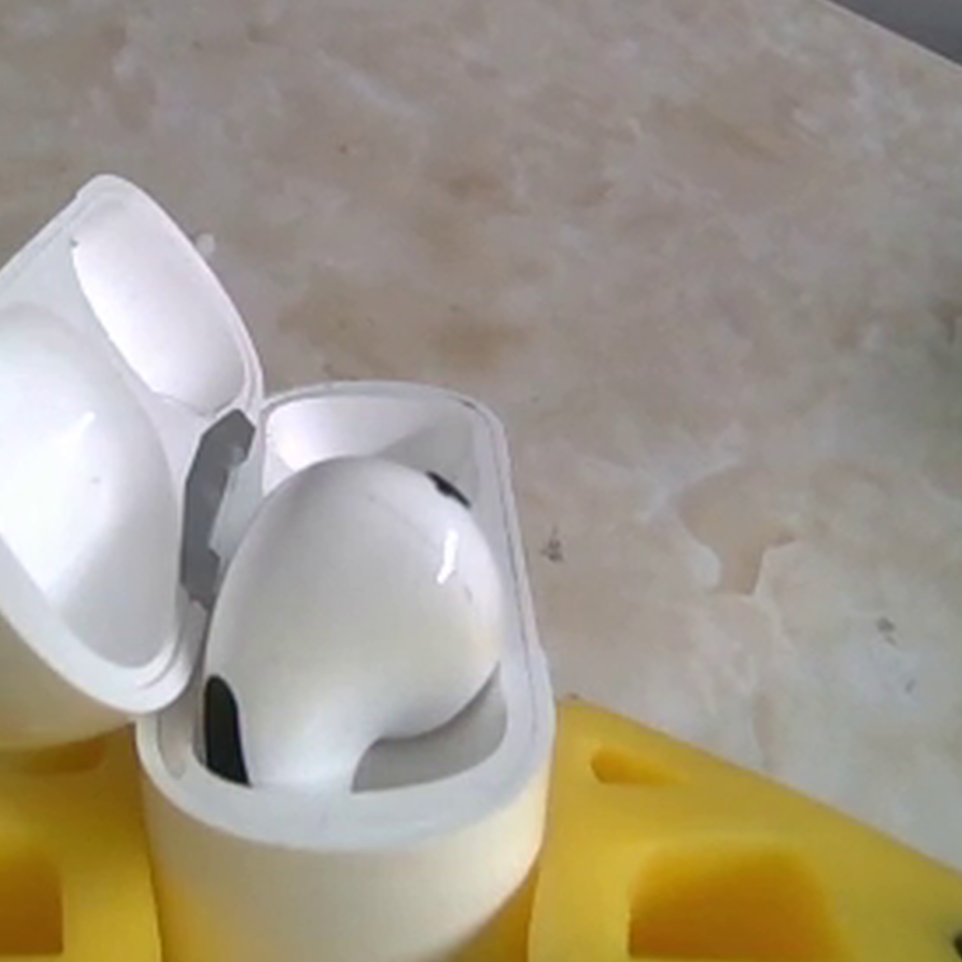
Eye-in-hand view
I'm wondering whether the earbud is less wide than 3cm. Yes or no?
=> Yes
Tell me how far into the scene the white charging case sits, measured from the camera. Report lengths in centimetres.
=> 7.0cm
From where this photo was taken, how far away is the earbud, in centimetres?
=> 6.7cm
